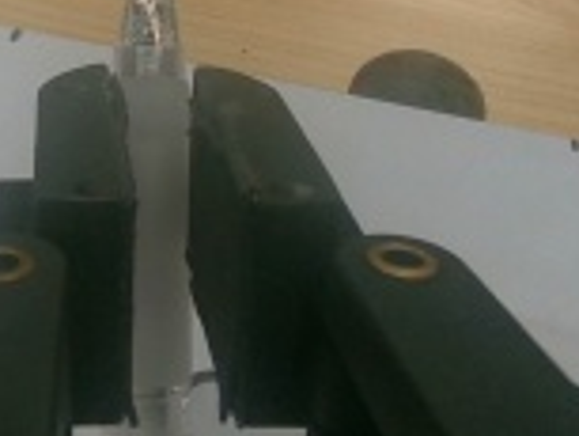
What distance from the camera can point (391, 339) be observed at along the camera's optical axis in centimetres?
6.9

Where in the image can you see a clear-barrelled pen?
(153, 187)

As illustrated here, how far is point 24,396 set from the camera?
0.190ft

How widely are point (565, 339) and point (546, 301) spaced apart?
0.01 meters

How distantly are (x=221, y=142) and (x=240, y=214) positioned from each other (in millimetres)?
12

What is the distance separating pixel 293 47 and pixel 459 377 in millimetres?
280

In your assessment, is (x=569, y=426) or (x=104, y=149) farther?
(x=104, y=149)

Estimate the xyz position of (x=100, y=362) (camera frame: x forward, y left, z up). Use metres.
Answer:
(0.082, 0.019, -0.015)

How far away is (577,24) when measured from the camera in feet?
1.15

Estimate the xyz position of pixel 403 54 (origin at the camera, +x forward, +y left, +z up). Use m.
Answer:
(0.336, -0.042, 0.064)

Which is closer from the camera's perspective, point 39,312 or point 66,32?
point 39,312

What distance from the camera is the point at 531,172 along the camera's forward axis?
295 millimetres

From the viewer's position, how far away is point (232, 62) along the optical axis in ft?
1.07

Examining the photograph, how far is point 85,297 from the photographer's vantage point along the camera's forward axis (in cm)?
8.0

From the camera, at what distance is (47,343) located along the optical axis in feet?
0.21

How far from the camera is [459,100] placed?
0.33 meters

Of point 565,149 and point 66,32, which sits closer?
point 565,149
